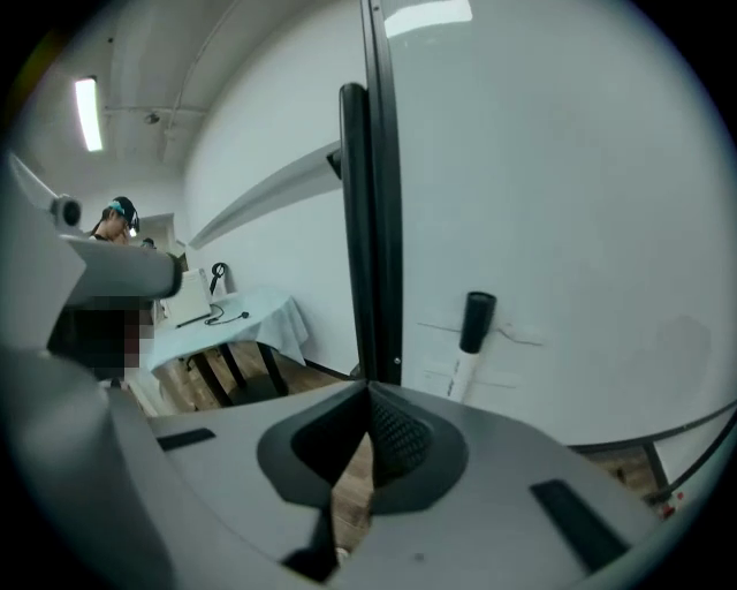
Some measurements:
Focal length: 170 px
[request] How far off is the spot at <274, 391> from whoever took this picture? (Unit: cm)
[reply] 113.6 cm.
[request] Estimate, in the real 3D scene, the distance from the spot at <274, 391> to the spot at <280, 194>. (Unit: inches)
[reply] 55.0 in.
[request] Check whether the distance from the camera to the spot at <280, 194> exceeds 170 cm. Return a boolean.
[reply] False
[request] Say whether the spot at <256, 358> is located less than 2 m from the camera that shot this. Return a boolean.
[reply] True
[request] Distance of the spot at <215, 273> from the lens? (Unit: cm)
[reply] 139.4 cm.
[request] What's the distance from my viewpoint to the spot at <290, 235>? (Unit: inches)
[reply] 38.8 in.
